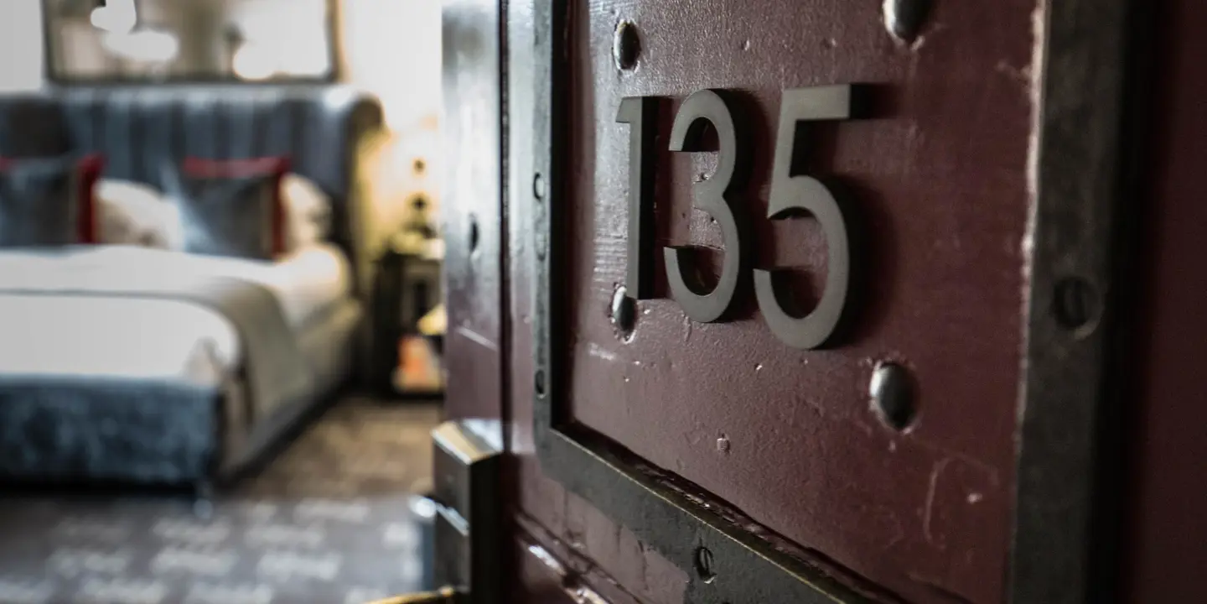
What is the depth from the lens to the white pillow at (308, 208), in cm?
419.9
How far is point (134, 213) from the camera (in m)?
4.12
